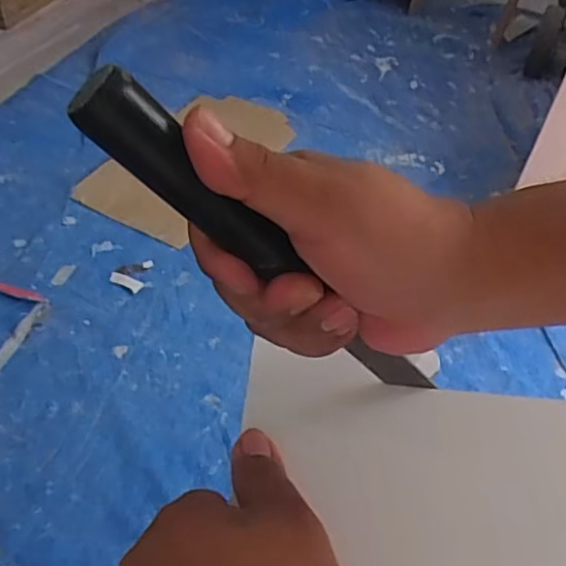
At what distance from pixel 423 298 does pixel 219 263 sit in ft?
0.265

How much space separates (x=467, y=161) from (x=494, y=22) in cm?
70.7

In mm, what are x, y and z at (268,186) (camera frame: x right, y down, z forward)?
(-5, -34, 233)

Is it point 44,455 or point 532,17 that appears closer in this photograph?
point 44,455

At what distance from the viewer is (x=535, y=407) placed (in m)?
0.331

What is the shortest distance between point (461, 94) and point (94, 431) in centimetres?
134.1

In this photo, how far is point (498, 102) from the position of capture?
178.1cm

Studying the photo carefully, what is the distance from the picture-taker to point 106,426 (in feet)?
3.382

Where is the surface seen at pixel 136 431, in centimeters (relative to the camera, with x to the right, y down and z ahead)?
(-23.1, 23.4, 102.8)

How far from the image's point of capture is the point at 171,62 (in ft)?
5.809

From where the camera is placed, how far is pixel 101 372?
1.100 meters

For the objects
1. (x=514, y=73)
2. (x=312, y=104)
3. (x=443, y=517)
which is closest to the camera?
(x=443, y=517)

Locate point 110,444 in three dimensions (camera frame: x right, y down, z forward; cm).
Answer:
(-26.5, 24.9, 100.9)

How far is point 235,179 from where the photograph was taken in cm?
23.2

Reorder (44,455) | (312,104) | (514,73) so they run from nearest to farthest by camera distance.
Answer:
(44,455) → (312,104) → (514,73)

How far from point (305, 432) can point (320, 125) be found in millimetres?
1427

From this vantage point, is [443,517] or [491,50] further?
[491,50]

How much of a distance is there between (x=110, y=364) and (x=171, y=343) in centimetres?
11.0

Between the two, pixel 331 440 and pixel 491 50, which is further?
pixel 491 50

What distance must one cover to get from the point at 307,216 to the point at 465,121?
5.128 feet

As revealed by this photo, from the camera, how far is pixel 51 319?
3.836 feet

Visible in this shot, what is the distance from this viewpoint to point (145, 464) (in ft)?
3.236

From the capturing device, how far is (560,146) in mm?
1211
